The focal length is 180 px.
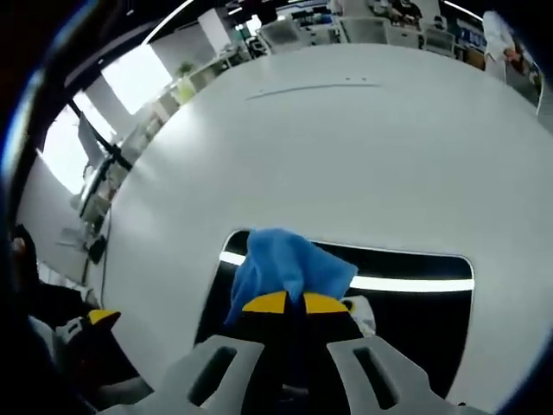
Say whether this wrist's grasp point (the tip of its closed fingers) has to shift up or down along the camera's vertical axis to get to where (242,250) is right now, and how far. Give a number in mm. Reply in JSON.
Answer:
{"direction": "up", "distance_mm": 19}

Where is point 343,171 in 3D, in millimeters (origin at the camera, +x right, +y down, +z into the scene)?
(59, -42, 180)

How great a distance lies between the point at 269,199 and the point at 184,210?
0.132m

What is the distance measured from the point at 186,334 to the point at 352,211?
0.689 feet

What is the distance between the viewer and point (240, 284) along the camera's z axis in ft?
0.424

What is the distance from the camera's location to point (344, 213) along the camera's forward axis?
158 mm

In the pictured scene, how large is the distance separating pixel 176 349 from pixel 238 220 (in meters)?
0.170

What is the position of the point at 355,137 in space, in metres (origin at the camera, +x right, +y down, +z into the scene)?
(0.086, -0.093, 0.201)

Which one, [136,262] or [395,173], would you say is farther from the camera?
[136,262]

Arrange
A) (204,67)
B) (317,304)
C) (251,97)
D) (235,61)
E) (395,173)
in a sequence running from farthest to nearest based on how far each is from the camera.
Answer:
(235,61)
(204,67)
(251,97)
(395,173)
(317,304)

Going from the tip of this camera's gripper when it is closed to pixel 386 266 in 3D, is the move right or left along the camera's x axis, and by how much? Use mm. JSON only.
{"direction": "right", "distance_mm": 64}

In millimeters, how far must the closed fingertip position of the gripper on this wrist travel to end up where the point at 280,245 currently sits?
35

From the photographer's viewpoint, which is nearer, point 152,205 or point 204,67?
point 152,205

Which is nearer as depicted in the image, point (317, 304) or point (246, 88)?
point (317, 304)

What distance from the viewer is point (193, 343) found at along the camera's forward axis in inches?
5.03

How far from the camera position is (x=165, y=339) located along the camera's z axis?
0.457ft

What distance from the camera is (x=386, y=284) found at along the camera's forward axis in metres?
0.112

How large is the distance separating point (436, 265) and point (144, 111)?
5068 millimetres

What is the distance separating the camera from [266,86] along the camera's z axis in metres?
0.377

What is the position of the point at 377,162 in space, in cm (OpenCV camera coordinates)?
(9.7, -5.2, 17.3)

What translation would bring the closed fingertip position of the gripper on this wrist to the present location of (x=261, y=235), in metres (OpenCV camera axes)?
(-0.030, -0.037, 0.010)

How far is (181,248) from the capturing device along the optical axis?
7.75 inches

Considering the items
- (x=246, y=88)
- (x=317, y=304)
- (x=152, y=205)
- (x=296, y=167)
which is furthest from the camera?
(x=246, y=88)

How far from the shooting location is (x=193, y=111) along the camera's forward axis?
0.488 meters

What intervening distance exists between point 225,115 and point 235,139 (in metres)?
0.134

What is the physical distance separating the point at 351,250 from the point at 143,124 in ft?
16.084

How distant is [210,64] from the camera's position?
2.471 metres
